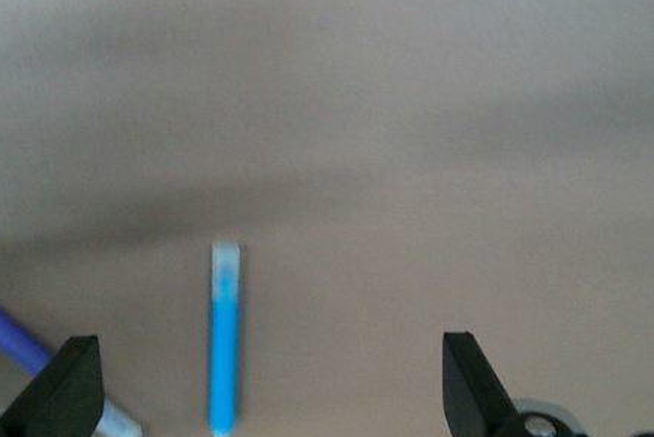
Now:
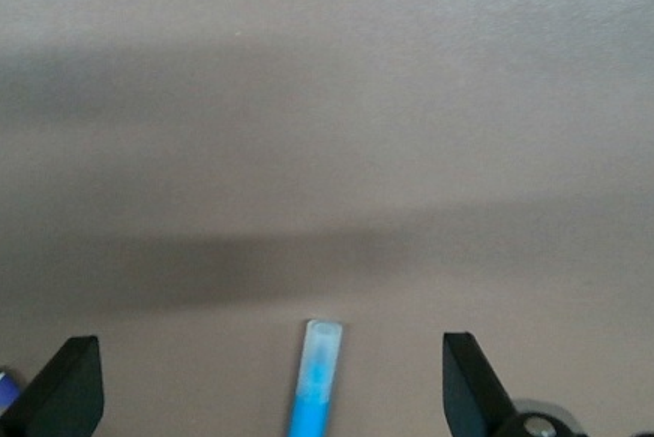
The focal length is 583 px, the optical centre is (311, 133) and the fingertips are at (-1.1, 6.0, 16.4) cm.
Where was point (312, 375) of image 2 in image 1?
[221, 285]
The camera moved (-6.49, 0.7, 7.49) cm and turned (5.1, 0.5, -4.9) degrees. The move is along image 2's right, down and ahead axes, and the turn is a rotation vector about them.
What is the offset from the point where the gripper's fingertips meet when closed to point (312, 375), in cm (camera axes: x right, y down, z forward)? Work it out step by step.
Same point in image 1: (221, 285)
Lens distortion: small
Without the rotation = (221, 285) rotated by (-5.1, -0.5, 4.9) degrees = (198, 333)
Parallax in x = 198 - 312 = -114 px
Pixels from centre = 198 - 311 = -113 px
Depth = (focal length * move right - pixels from centre * move ahead) / parallax = (583 * (-6.49) - (-113) * 7.49) / (-114) = (-3783.67 - (-846.37)) / (-114) = -2937.3 / (-114) = 25.8 cm
Right of the camera = (x - centre x) * depth / focal length = (312 - 311) * 25.8 / 583 = 0.0 cm
Down from the camera = (y - centre y) * depth / focal length = (375 - 133) * 25.8 / 583 = 10.7 cm
From the fingertips = (right, down, depth) - fingertips = (0.0, 10.7, 25.8) - (-1.1, 6.0, 16.4) = (1.1, 4.7, 9.4) cm
Between the fingers? no
